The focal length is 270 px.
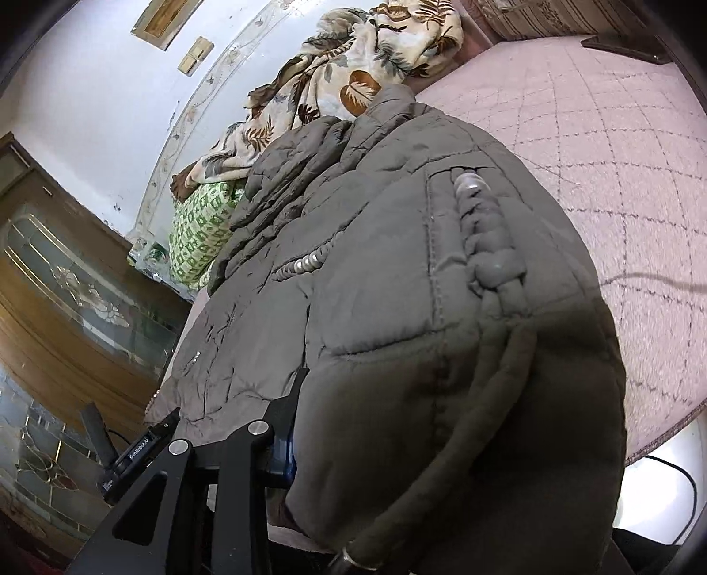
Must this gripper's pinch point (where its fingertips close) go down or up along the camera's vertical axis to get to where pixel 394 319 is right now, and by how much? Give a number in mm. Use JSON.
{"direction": "up", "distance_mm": 32}

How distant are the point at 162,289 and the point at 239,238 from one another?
3.760 feet

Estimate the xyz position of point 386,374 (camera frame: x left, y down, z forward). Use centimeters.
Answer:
(-1.0, 1.9, 7.3)

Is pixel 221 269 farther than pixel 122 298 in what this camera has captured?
No

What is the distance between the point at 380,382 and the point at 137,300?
1.493m

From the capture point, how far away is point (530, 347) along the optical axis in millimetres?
53

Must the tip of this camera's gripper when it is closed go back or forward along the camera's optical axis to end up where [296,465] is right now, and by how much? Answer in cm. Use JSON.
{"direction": "back", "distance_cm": 5.8}

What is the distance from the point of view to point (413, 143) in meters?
0.163

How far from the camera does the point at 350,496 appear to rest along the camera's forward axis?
0.203 ft

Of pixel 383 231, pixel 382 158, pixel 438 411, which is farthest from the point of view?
pixel 382 158

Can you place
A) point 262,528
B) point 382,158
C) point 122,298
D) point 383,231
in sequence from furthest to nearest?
point 122,298, point 382,158, point 383,231, point 262,528

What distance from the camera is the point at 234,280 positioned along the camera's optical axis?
0.370 meters

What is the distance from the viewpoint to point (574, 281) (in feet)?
0.177

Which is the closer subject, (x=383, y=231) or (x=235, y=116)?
(x=383, y=231)

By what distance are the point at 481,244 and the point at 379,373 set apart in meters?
0.049

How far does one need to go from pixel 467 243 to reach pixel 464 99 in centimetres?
31.5

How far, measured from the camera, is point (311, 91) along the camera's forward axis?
53.6 centimetres

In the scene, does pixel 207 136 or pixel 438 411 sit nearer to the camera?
pixel 438 411

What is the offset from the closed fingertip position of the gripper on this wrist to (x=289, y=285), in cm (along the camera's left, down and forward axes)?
(4.5, -5.0, 6.3)

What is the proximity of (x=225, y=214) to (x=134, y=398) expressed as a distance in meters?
0.931

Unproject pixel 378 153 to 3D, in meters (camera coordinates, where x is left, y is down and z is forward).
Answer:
(-0.025, -0.132, 0.210)

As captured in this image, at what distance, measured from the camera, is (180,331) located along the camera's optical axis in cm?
122.6

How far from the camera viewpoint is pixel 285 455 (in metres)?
0.071

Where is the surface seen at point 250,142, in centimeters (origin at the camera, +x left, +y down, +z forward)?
(28.5, -46.8, 64.5)

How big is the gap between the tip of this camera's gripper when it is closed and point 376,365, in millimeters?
56

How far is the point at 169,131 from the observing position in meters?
0.803

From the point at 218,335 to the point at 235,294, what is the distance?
6.1cm
